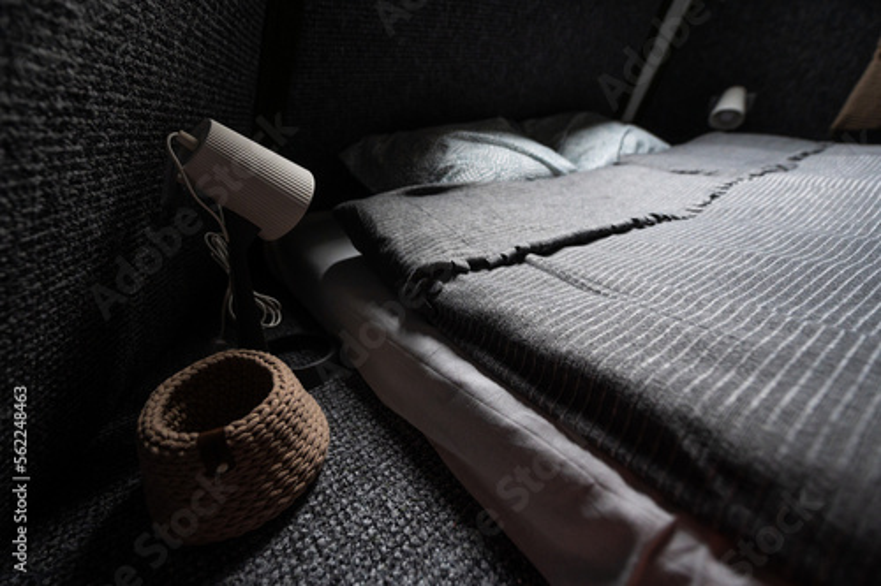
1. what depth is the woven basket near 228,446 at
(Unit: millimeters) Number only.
423
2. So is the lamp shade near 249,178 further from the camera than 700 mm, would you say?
no
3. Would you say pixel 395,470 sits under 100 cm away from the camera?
yes
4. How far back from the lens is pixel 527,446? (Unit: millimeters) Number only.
433
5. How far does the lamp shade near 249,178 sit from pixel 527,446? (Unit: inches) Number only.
15.5
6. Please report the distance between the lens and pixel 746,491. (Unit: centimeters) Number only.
32.5
